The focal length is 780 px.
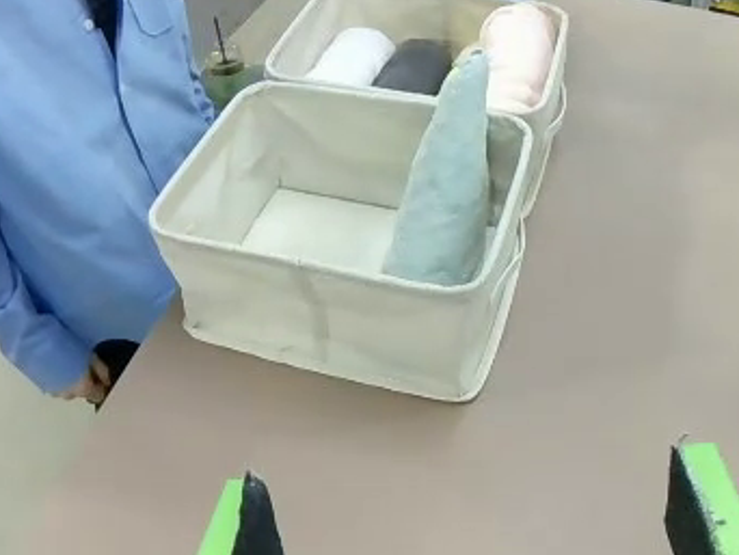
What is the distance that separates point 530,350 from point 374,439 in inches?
6.31

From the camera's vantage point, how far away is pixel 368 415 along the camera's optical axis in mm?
639

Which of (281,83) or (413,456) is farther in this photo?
(281,83)

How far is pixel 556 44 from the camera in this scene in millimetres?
799

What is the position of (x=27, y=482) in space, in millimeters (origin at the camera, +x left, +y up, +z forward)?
(762, -458, 1589)

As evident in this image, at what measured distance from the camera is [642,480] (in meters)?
0.581

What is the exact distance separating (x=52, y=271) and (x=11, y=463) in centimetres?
102.9

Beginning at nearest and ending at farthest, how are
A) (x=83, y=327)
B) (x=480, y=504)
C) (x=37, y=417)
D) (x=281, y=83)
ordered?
1. (x=480, y=504)
2. (x=281, y=83)
3. (x=83, y=327)
4. (x=37, y=417)

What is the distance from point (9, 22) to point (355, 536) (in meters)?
0.541

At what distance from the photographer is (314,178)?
0.806 metres

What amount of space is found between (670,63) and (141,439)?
80.6 cm

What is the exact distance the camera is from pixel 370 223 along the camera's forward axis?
78.9 centimetres

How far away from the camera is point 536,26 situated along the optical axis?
31.05 inches

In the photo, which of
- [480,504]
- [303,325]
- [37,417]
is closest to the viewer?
[480,504]

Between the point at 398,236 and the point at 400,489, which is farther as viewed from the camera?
the point at 398,236

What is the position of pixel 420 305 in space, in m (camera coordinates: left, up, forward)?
(-0.036, -0.020, 0.563)

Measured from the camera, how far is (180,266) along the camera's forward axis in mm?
626

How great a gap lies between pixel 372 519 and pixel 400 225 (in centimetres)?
23.9

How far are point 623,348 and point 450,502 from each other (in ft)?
0.702

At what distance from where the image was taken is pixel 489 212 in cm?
68.0

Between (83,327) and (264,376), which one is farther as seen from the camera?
(83,327)

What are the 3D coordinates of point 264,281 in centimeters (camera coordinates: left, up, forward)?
(8.1, -0.3, 60.5)

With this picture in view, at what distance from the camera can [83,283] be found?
0.825 m
